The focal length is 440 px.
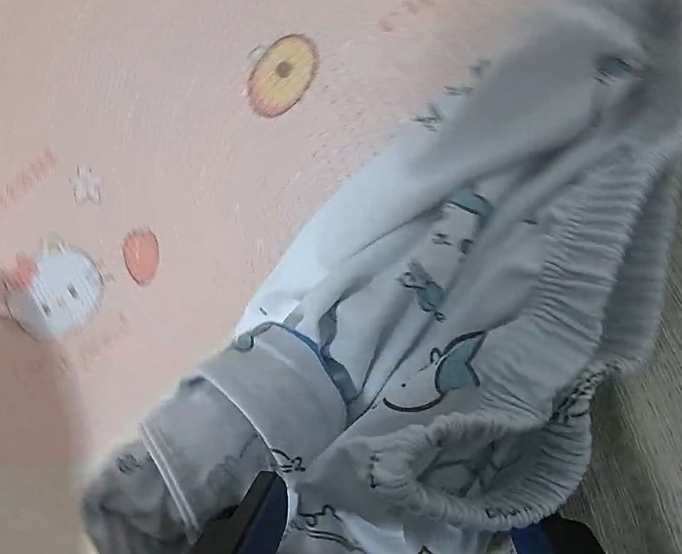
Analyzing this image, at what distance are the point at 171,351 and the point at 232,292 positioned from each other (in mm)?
102

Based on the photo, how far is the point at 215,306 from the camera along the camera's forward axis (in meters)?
0.367

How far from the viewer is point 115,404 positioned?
0.424 meters

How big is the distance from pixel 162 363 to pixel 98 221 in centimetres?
18.9

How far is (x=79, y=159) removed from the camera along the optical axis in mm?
442

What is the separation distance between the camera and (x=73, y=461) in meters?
0.410

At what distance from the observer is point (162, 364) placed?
40.2 centimetres

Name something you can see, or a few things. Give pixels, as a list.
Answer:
- elastic waistband (545,325)

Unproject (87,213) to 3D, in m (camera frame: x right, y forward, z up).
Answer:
(-0.295, 0.457, 0.084)

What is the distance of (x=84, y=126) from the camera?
1.408 feet

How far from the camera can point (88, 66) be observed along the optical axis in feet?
1.335

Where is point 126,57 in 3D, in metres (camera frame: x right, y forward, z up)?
(-0.236, 0.401, 0.246)

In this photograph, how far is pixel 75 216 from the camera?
462mm
